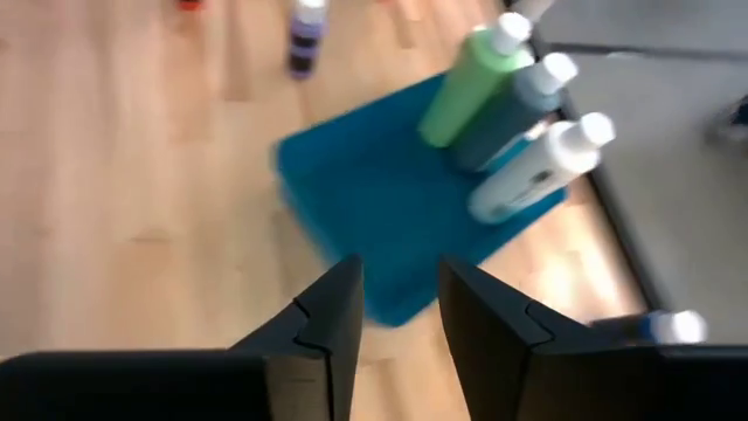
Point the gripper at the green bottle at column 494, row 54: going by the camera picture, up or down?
Up, in the camera frame.

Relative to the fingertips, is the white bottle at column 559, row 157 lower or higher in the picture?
In the picture, the white bottle at column 559, row 157 appears higher than the fingertips.

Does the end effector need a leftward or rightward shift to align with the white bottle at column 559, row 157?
From what I can see, right.

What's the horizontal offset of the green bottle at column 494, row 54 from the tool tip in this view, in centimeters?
Approximately 9.7 cm right.

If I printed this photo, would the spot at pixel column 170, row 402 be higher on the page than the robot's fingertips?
No.

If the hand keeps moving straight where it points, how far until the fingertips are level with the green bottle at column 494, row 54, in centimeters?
26.2 cm in the pointing direction.

